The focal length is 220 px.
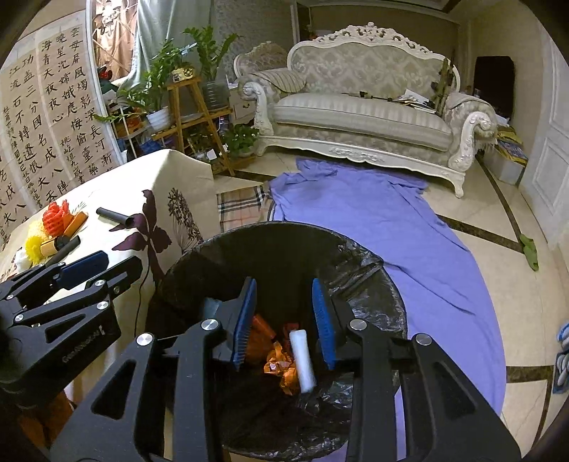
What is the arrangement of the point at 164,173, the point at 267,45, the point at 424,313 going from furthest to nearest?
1. the point at 267,45
2. the point at 424,313
3. the point at 164,173

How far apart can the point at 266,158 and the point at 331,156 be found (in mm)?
532

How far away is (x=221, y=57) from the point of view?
1.118 meters

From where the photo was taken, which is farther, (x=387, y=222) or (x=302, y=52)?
(x=302, y=52)

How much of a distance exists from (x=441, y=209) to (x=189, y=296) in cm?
140.1

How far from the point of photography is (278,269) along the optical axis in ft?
1.017

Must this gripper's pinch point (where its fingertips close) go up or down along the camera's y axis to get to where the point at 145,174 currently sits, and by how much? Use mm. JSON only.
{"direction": "up", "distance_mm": 128}

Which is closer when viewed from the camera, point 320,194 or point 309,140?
point 320,194

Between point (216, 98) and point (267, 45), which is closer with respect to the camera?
point (216, 98)

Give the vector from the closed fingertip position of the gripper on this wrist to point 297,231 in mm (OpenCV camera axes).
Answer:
(15, -34, 156)

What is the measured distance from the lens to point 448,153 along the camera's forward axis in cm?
107.5

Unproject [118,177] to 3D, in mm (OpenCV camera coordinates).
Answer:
(-326, -101, 328)

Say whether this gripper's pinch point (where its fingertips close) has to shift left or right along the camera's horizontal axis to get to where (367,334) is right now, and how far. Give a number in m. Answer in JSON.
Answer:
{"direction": "right", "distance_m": 0.029}

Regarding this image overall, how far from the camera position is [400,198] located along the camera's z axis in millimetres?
1192

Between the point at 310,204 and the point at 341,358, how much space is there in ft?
3.846

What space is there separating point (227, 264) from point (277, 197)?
1.029 metres

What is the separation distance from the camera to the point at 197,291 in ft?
0.885

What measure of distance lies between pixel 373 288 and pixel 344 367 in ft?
0.563

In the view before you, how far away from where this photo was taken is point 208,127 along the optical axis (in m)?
1.310

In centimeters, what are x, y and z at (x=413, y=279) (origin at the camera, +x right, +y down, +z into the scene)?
(54.5, 21.1, 80.1)

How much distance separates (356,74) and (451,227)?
147.5 centimetres

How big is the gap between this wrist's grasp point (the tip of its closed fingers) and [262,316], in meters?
0.231

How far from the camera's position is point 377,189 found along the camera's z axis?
126.9 cm

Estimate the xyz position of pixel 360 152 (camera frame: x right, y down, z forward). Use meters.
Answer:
(0.514, -0.526, 1.385)

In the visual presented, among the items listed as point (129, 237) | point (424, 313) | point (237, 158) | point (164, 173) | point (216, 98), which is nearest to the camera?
point (129, 237)

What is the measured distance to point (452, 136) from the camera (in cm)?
99.6

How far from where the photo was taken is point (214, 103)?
1.235 m
